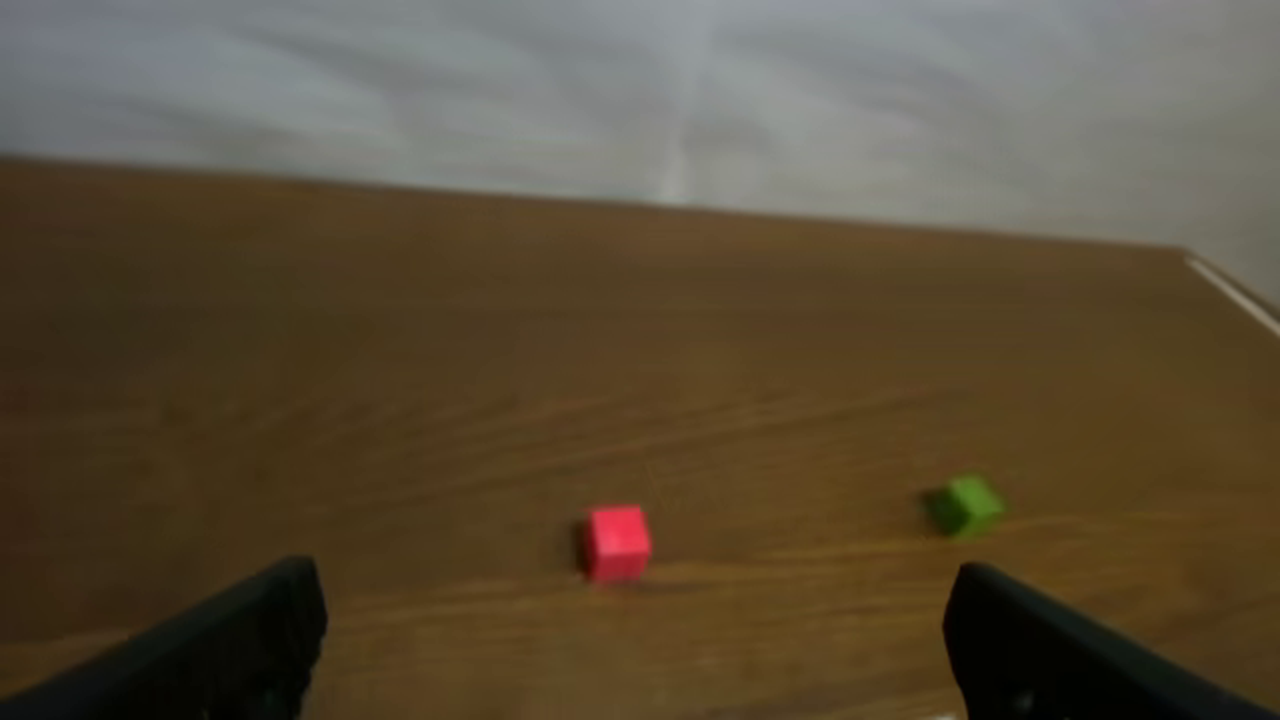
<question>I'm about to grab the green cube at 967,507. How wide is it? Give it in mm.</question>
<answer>38 mm</answer>
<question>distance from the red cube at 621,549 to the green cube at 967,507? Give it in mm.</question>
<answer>221 mm</answer>
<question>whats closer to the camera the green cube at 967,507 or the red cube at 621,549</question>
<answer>The red cube</answer>
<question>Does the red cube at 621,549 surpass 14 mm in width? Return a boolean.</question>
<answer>True</answer>
